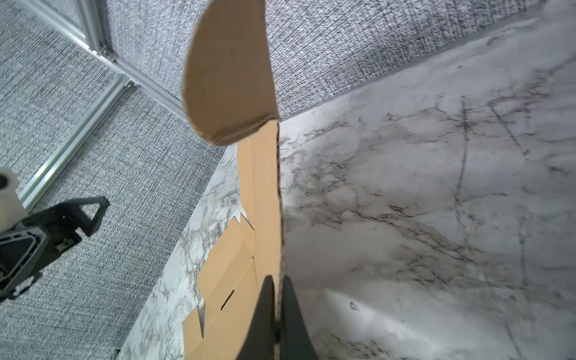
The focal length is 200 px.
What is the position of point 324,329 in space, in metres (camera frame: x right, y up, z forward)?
(0.042, -0.136, 0.190)

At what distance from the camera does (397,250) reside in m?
0.176

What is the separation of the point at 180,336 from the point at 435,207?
481 millimetres

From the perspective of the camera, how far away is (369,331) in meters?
0.163

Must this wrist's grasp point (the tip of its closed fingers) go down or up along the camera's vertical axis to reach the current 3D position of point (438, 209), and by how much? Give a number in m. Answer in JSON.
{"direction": "up", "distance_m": 0.024}

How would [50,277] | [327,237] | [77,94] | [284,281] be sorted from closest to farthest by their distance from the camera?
[284,281], [327,237], [50,277], [77,94]

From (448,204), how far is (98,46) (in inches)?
34.30

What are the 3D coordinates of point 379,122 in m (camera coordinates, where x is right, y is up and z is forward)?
(0.131, 0.065, 0.268)

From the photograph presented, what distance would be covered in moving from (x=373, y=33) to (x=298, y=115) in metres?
0.225

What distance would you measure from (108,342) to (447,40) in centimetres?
100.7

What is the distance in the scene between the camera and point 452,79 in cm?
21.7

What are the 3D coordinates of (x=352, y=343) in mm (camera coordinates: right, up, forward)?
(60, -131, 167)

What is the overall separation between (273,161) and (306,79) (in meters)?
0.334

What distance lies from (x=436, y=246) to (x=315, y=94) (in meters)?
0.308

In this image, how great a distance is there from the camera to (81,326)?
579 mm

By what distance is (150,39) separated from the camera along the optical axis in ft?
1.643

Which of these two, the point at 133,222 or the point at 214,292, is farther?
the point at 133,222

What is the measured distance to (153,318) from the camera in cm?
53.9

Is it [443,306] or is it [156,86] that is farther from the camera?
[156,86]

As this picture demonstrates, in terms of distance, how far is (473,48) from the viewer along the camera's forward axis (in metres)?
0.217

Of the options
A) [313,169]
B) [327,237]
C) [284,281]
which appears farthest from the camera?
[313,169]

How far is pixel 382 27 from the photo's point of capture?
24.9cm

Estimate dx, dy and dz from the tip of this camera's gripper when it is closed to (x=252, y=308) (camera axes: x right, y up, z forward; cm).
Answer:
(-3.4, -9.3, 13.7)

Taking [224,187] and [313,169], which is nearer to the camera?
[313,169]

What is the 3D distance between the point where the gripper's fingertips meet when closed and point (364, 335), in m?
0.120

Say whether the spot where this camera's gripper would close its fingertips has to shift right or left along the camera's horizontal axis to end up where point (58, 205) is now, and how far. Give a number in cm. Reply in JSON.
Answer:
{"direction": "left", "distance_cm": 34.0}

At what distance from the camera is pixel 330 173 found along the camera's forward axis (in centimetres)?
29.2
